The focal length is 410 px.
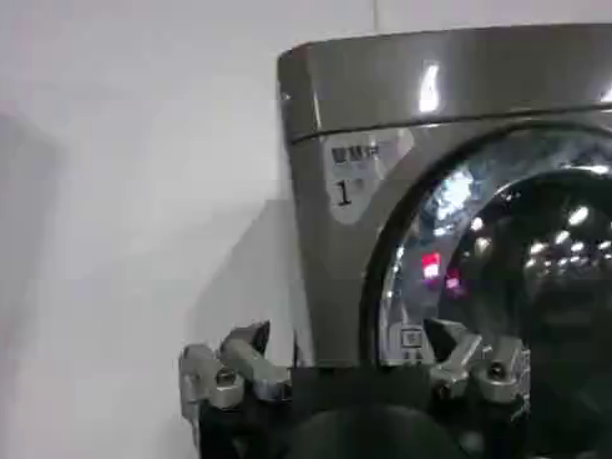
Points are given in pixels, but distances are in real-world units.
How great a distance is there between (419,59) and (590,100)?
10.53 inches

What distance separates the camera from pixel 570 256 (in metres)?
0.59

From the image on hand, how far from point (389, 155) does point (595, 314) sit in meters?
0.40

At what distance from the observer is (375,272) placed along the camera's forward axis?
532mm

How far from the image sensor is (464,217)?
1.781 ft

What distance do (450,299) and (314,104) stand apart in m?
0.33

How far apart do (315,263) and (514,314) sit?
0.31 meters

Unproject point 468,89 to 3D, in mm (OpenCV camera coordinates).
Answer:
(229, -198, 567)

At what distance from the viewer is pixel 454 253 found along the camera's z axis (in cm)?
54.6

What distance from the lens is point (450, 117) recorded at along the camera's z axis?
0.56 meters

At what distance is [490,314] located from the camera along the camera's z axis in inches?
22.99

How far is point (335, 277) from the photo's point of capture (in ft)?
1.76

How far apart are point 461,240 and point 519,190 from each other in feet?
0.38

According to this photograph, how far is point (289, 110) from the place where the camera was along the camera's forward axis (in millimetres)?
581

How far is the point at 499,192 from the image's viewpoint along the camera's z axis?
557 mm

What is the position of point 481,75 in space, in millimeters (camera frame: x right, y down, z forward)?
(251, -219, 571)

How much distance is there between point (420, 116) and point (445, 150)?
0.189 feet

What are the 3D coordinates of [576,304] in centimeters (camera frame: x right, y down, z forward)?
(40.6, 11.3, 58.8)
